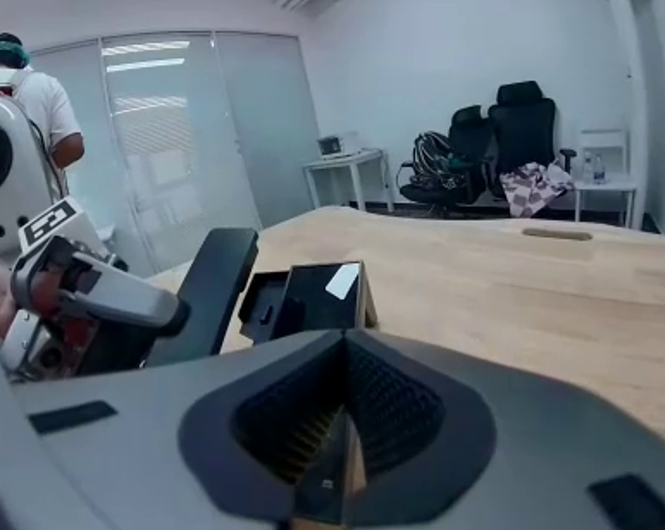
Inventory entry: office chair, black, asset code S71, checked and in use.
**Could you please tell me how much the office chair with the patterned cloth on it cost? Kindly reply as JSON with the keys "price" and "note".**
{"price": null, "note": "The price can't be told from the photo."}

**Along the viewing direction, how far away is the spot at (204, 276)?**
0.6 feet

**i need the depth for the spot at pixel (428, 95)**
6.5 feet

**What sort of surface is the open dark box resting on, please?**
A light wooden tabletop

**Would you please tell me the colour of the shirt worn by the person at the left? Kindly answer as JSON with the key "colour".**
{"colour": "white"}

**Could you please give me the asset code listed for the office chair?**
S71

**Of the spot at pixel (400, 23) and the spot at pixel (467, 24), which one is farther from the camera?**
the spot at pixel (400, 23)

